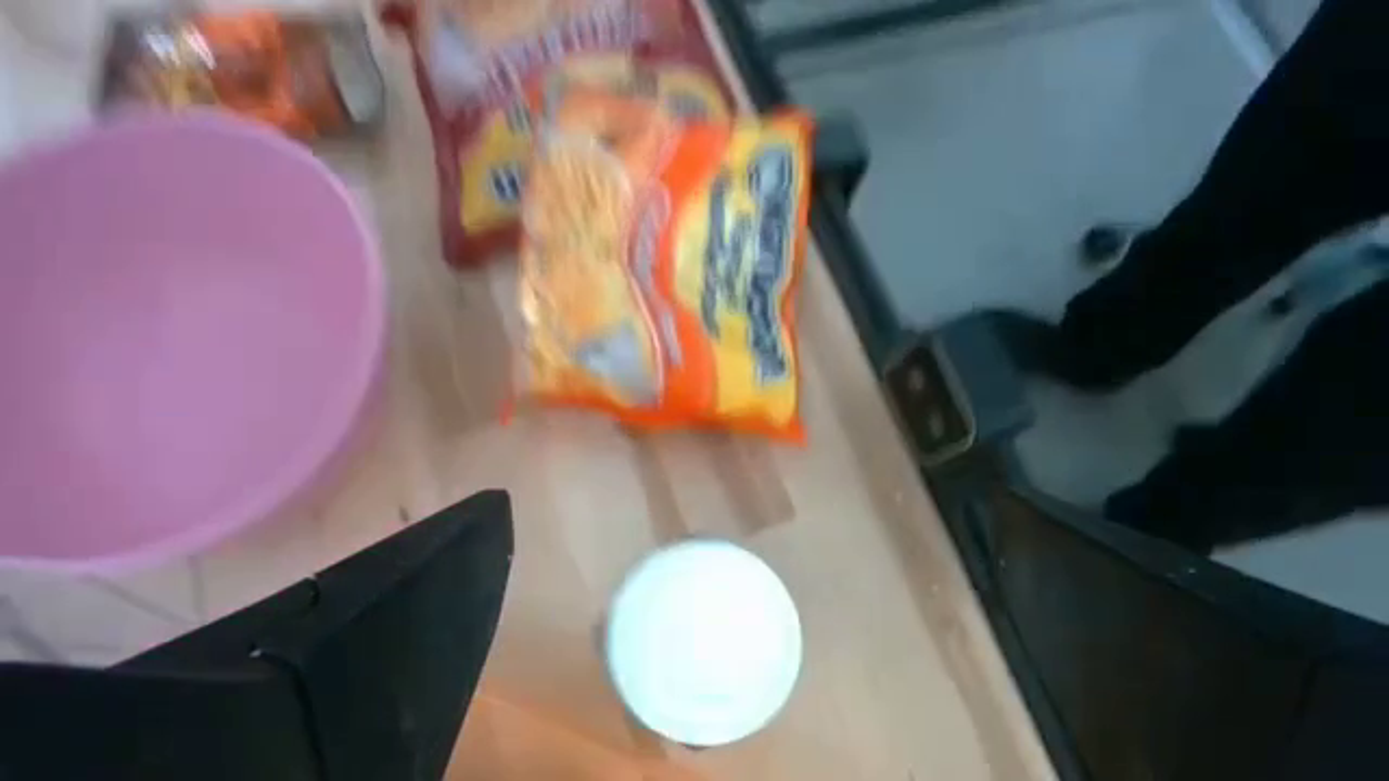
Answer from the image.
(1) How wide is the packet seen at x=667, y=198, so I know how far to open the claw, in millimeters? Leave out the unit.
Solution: 114
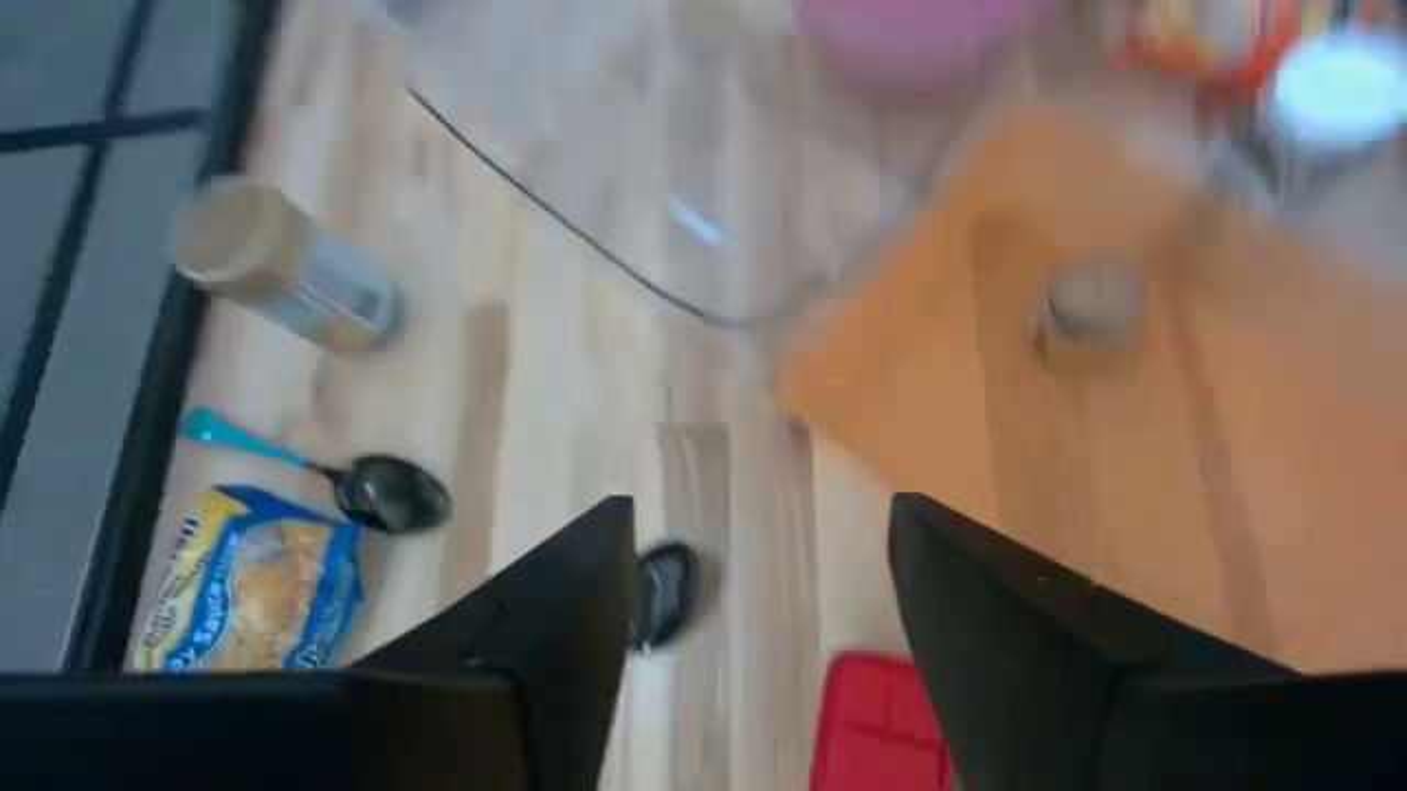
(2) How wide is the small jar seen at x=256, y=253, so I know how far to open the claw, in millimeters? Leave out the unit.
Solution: 55
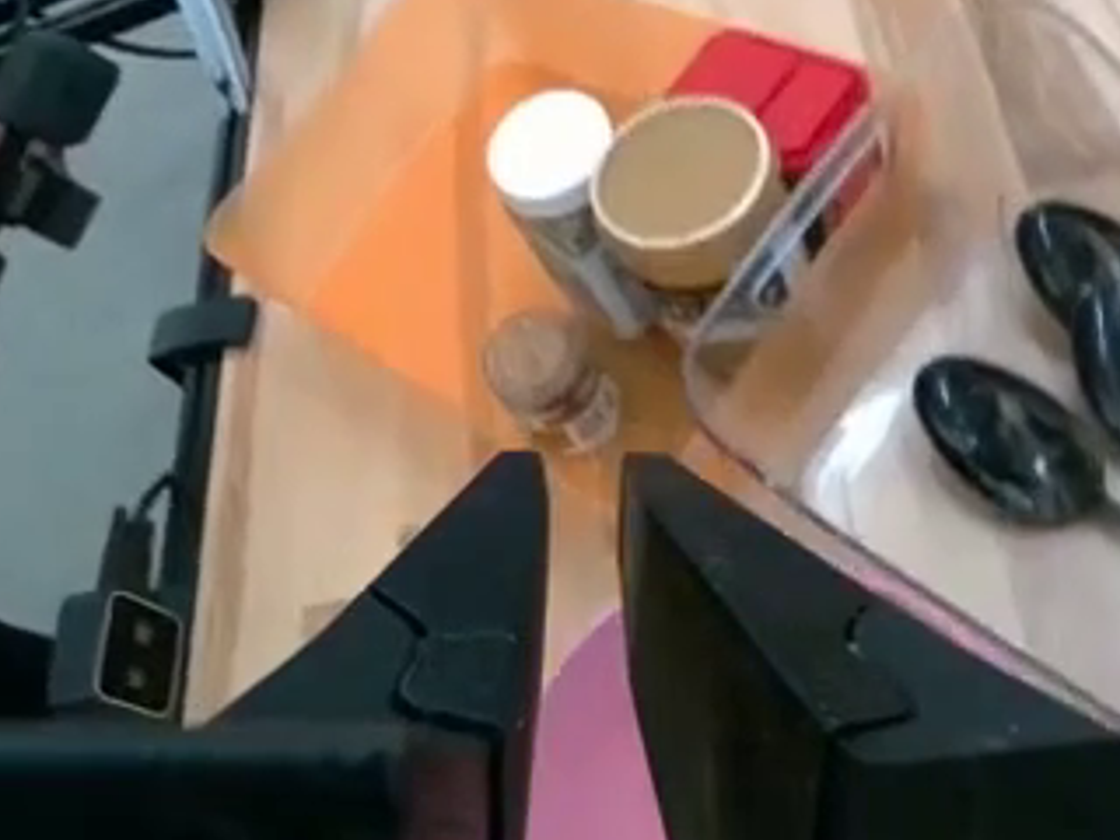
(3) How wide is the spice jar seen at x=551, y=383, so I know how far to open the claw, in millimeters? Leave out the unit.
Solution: 34
